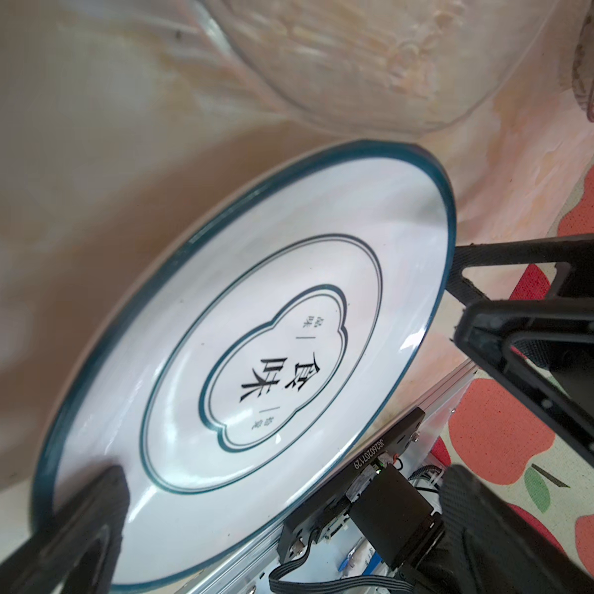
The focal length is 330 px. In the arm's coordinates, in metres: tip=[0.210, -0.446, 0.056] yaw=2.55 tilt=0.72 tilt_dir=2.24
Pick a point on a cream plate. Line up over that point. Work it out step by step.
Cream plate: pixel (242, 370)
Spot straight below the gripper: (217, 395)
Offset right in the image ≈ 0.010 m
Offset up in the image ≈ 0.004 m
Image right, in the arm's axes = (cos(yaw), sin(yaw)) = (cos(2.55), sin(2.55)) = (-0.830, 0.558)
Image up, in the arm's axes = (-sin(yaw), cos(yaw)) = (-0.558, -0.830)
Move = offset right · image right + offset up · image up = 0.010 · (-0.830, 0.558) + 0.004 · (-0.558, -0.830) = (-0.011, 0.002) m
Goal = tip + move = (0.210, -0.446) + (-0.011, 0.002) = (0.199, -0.444) m
Length of the move = √((-0.011)² + 0.002²) = 0.011 m
Lined up to begin with (within 0.02 m)? 0.011 < 0.02, so yes
